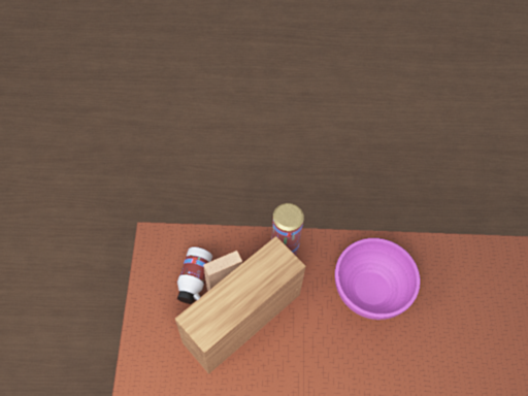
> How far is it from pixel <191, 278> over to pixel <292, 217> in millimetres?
212 mm
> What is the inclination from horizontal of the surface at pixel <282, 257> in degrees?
0 deg
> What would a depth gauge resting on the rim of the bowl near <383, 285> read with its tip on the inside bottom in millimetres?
57 mm
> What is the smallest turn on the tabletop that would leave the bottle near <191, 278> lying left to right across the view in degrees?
76 deg
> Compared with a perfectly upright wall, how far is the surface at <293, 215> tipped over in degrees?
90 deg
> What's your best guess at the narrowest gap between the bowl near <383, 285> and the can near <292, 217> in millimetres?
79 mm
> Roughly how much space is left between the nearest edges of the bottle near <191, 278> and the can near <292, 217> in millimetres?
112 mm
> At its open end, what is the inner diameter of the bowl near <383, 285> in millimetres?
138 mm
